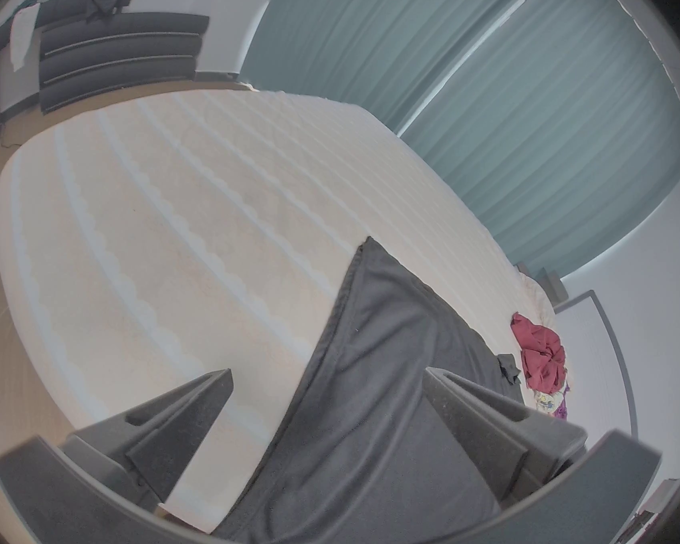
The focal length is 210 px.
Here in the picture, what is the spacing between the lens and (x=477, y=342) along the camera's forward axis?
35.5cm

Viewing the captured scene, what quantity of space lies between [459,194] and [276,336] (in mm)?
1649

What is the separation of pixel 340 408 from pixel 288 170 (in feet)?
1.09

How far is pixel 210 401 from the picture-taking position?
6.9 centimetres

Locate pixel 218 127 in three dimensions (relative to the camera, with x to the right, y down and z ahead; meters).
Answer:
(-0.204, -0.248, 0.275)

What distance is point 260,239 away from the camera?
21.6cm

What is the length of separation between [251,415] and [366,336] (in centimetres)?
13.9

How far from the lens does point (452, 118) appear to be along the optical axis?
42.75 inches

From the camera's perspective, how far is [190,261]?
6.33 inches

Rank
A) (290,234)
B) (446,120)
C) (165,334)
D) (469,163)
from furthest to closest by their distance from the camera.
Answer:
(469,163), (446,120), (290,234), (165,334)

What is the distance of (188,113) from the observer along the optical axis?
9.97 inches

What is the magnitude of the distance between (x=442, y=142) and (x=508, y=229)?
825 millimetres

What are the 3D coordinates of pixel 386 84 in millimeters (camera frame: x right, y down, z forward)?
(335, -1273, 1109)

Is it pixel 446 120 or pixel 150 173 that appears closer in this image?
pixel 150 173

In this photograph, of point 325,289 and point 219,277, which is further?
point 325,289

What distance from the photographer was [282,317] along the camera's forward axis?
18.7 centimetres

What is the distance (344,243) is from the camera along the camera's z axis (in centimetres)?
29.0

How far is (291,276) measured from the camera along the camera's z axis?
216 millimetres

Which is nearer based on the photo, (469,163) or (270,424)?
(270,424)

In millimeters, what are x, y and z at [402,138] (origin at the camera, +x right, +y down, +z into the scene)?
(457, -951, 1304)

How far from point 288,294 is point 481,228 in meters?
1.21

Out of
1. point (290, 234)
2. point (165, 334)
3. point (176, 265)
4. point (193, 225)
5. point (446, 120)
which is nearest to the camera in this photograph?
point (165, 334)

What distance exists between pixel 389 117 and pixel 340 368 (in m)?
1.62
